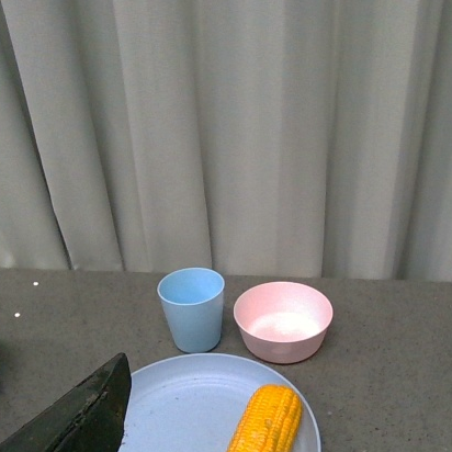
how wide would u say the pink bowl is
A. 4 centimetres
B. 11 centimetres
C. 7 centimetres
D. 19 centimetres
-> B. 11 centimetres
